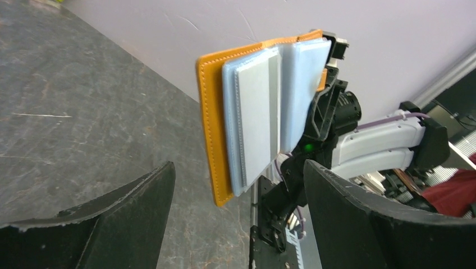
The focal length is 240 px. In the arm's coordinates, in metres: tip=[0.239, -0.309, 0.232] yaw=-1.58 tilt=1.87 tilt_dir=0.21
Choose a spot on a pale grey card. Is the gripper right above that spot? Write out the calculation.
Pale grey card: pixel (255, 117)
Going straight down, the gripper lands at: (215, 192)
Gap right in the image ≈ -0.002 m
Gap up in the image ≈ 0.028 m
Image right, in the arm's axes = (cos(yaw), sin(yaw)) = (cos(-1.58), sin(-1.58)) = (-0.009, -1.000)
Image up, in the arm's axes = (-sin(yaw), cos(yaw)) = (1.000, -0.009)
Move = gap right × image right + gap up × image up = -0.002 × (-0.009, -1.000) + 0.028 × (1.000, -0.009) = (0.028, 0.002) m
Target = tip + move = (0.239, -0.309) + (0.028, 0.002) = (0.267, -0.307) m
Distance to move = √(0.028² + 0.002²) = 0.028 m
Lined up (within 0.02 m)? 0.028 ≥ 0.02, so no
